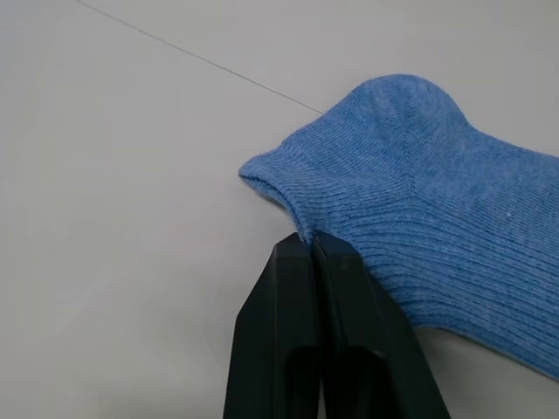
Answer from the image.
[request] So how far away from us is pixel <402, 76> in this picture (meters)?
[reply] approximately 0.132 meters
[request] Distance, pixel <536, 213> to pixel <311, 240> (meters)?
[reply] approximately 0.072 meters
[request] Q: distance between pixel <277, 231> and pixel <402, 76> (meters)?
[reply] approximately 0.080 meters
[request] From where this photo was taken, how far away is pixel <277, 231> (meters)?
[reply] approximately 0.107 meters
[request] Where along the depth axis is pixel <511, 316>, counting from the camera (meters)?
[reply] approximately 0.086 meters
